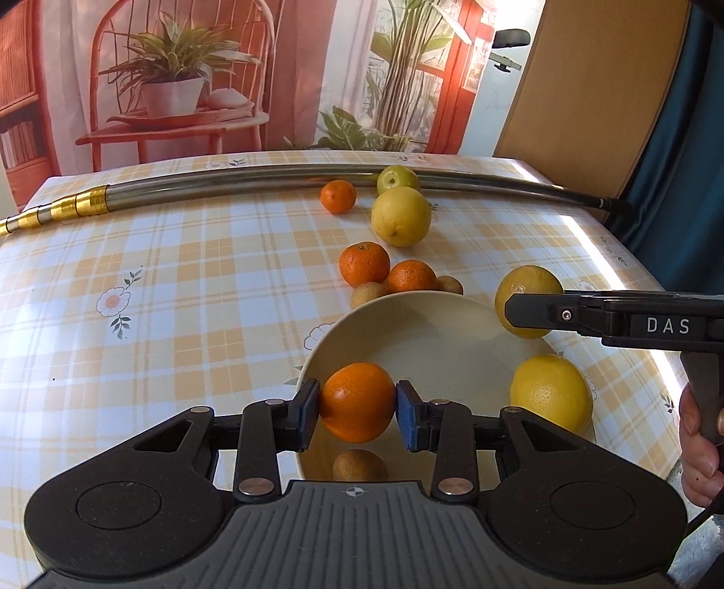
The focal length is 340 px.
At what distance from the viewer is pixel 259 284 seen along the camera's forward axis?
255mm

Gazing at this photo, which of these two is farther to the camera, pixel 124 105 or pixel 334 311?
pixel 124 105

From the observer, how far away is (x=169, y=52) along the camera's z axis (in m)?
0.458

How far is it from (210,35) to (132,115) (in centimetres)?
24.1

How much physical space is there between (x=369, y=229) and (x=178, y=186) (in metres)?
0.205

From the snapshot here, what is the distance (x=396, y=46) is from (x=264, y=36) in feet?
0.926

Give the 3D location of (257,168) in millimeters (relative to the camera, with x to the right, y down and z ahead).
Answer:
(-105, -146, 329)

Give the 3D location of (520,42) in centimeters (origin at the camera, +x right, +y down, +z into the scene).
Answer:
(48.1, -77.2, 67.9)

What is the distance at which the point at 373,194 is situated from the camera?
0.379m

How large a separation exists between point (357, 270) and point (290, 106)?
0.595 metres

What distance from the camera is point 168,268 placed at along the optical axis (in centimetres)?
24.9

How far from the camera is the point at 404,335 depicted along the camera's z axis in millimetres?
233

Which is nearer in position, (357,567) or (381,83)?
(357,567)

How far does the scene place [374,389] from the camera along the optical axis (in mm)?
132

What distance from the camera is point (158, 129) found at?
0.580m

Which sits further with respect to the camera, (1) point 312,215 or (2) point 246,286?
(1) point 312,215

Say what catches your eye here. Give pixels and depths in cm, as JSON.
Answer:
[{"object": "yellow lemon", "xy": [551, 393], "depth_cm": 16.8}, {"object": "mandarin", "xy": [358, 402], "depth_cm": 12.8}, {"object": "cream bowl", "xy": [421, 317], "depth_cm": 23.9}, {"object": "kiwi", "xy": [360, 465], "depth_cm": 14.9}]

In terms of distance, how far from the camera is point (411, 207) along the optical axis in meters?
0.281
